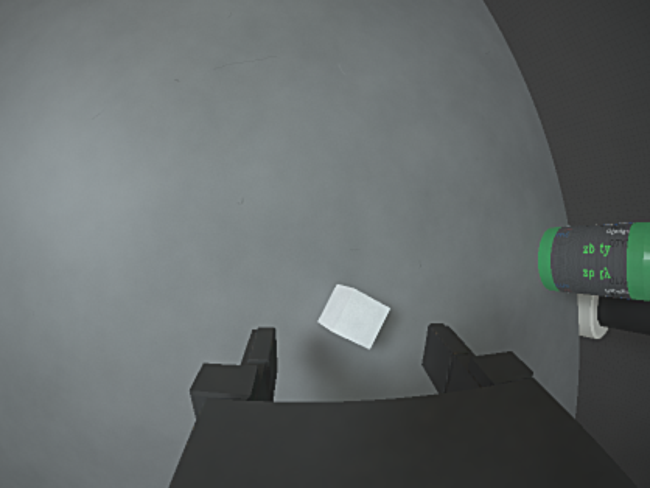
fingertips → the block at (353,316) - 3.0 cm
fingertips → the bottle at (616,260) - 22.3 cm
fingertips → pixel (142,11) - 24.8 cm
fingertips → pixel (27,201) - 20.4 cm
